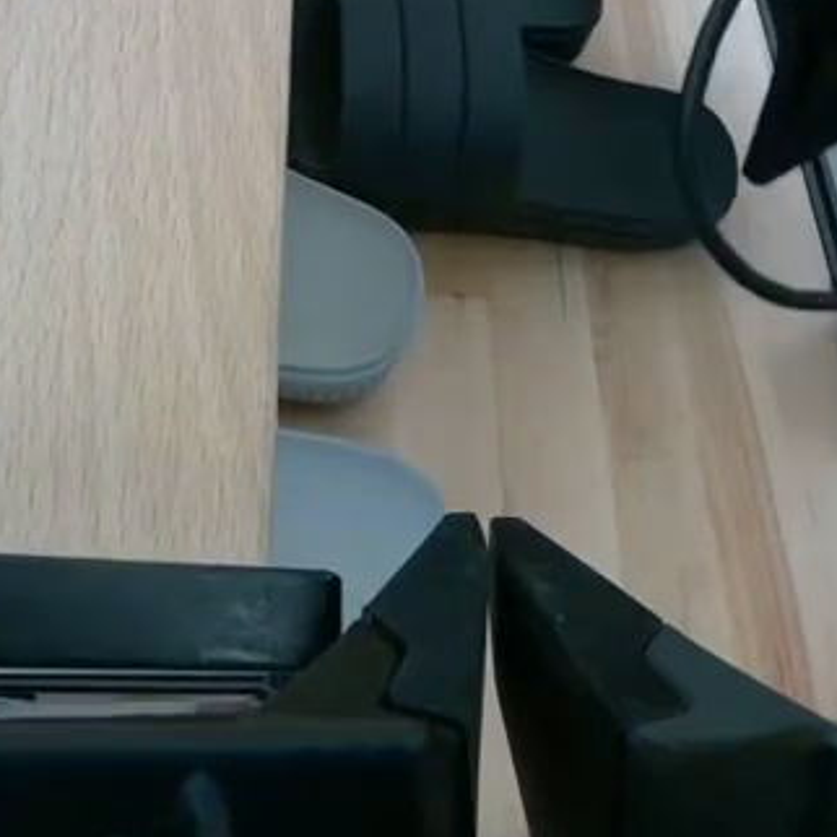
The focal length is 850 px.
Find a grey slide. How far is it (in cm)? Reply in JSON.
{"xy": [354, 276], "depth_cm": 29.1}
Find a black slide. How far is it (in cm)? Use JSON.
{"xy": [487, 139], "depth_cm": 31.4}
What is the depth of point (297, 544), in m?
0.25
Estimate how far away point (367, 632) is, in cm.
7.3
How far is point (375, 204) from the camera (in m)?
0.33
